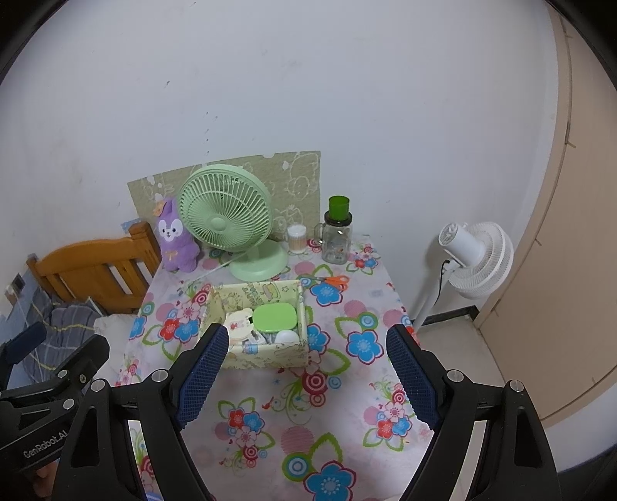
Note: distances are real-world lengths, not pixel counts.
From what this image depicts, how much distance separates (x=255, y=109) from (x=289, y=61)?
0.15 m

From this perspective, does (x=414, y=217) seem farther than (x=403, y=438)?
Yes

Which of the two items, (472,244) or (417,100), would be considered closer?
(417,100)

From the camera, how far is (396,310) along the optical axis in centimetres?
53.6

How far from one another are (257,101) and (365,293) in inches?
21.95

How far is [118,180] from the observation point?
1.746 ft

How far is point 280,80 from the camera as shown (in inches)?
17.69

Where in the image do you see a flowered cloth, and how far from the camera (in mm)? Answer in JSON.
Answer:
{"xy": [309, 424], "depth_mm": 351}

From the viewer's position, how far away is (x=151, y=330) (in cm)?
50.0

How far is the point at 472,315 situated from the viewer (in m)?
1.28

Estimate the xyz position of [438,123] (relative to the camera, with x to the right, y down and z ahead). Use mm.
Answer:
(394, -421, 538)

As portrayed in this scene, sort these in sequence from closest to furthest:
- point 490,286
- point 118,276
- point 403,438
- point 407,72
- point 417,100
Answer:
point 403,438
point 407,72
point 417,100
point 490,286
point 118,276

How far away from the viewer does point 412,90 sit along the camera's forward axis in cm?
47.6

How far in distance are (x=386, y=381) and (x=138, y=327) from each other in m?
0.61

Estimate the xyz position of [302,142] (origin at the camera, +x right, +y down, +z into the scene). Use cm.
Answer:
(-1.1, -32.2, 56.9)

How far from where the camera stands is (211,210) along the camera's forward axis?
43.2cm

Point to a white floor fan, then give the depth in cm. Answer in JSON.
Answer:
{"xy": [476, 258], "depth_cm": 64.4}

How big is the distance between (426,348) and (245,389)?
1163 mm

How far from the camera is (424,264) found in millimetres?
921
